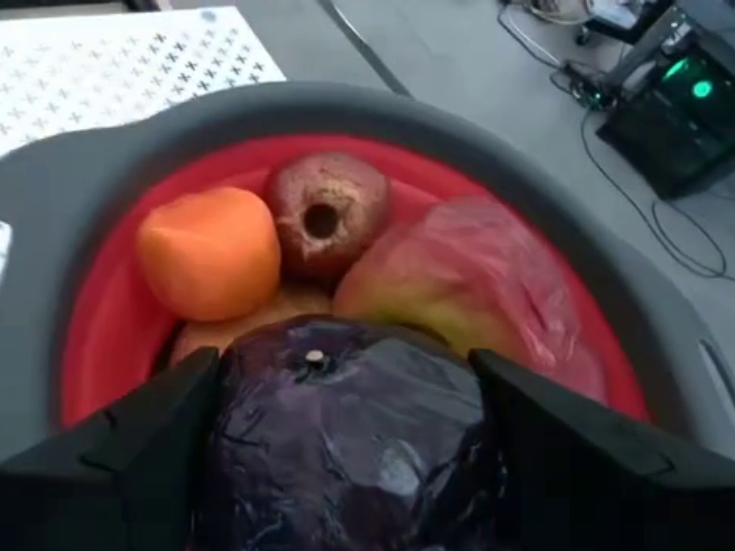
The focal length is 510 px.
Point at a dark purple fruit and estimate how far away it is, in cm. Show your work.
Position in the image: (334, 421)
Opposite edges: (209, 438), (494, 438)
Span in pixels = 494 - 209 = 285 px
True span ≈ 4.8 cm
Depth = focal length · true span / span in pixels = 510 · 4.8 / 285 = 8.6 cm
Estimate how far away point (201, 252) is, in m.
0.132
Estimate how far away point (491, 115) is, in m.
2.020
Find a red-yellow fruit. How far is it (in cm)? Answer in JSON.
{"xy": [474, 288], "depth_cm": 12.1}
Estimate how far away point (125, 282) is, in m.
0.138
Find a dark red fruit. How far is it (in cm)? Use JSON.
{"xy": [327, 210], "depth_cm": 15.4}
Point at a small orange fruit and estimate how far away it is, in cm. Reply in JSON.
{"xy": [212, 248], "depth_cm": 13.3}
